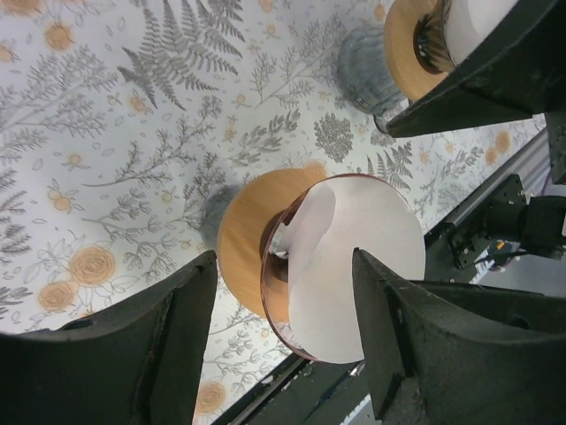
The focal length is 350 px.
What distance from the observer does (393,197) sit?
208mm

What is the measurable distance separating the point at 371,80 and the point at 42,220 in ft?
1.200

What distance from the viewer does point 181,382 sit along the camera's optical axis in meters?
0.100

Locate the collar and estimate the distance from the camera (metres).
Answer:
(240, 237), 0.248 metres

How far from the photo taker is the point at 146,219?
13.91 inches

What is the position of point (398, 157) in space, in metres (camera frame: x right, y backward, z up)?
(0.158, -0.496, 0.081)

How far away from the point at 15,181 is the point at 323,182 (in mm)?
283

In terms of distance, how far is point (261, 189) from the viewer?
25.6 cm

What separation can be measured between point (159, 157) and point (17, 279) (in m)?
0.168

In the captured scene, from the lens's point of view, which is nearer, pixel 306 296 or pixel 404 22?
pixel 306 296

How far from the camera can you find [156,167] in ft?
1.157

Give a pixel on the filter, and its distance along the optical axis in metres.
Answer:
(325, 274), 0.199 metres

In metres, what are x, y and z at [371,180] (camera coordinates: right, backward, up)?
(0.048, -0.198, 0.019)

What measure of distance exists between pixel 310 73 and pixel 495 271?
1.598 ft

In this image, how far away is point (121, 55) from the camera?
329mm

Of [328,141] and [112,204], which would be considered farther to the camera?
[328,141]

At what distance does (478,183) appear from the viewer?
58.3cm

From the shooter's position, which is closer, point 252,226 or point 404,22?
point 252,226

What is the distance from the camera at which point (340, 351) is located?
0.639 ft
